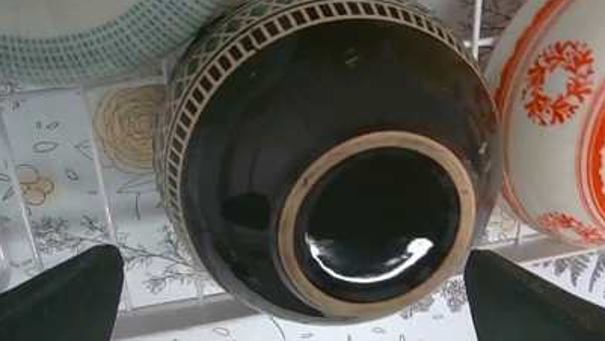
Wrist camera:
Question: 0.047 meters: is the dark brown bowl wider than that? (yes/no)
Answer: yes

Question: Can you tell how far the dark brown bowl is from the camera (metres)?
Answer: roughly 0.137 meters

